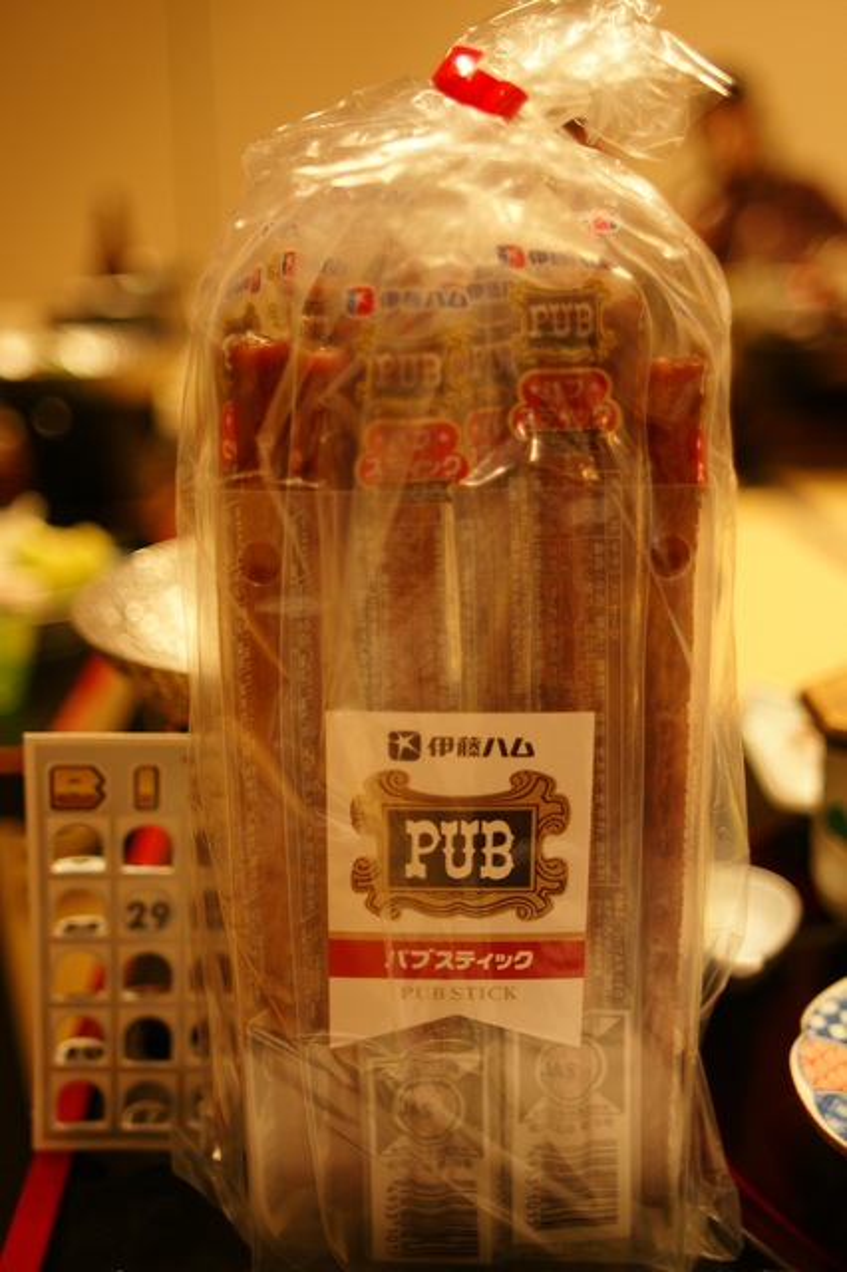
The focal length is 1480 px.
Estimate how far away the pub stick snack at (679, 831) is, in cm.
32.9
